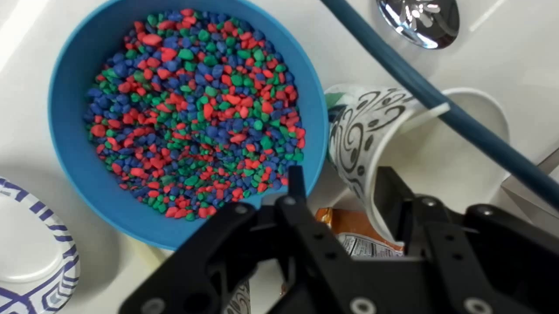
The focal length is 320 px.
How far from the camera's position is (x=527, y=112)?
0.276 m

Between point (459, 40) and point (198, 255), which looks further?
point (459, 40)

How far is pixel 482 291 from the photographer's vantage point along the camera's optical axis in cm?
7.3

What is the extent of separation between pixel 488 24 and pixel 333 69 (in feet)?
0.409

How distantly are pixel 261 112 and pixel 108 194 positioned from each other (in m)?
0.123

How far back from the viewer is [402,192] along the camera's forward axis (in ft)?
0.446

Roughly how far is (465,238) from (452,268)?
0.020 metres

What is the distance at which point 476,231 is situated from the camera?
0.377ft

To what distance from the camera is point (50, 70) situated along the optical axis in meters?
0.251

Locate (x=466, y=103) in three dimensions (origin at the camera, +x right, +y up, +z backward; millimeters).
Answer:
(90, 27, -157)

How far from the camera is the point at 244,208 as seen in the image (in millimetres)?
118

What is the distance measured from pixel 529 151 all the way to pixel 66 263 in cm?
41.2

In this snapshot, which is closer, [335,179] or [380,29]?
[380,29]

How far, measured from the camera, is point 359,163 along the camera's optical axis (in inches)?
6.55

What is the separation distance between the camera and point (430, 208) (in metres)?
0.121

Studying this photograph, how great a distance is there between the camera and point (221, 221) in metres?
0.110

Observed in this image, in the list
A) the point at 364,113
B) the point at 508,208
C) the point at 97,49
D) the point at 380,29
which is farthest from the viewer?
the point at 508,208

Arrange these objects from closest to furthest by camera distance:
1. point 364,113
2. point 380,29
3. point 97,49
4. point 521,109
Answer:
1. point 364,113
2. point 97,49
3. point 380,29
4. point 521,109

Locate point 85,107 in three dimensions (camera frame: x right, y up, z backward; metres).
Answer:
(-0.132, 0.034, -0.215)

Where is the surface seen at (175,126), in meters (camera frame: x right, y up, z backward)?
(-0.078, 0.023, -0.235)

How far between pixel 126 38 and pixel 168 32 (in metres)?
0.028

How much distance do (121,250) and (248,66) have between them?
21.7 cm

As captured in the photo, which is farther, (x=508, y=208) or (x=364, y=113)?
(x=508, y=208)
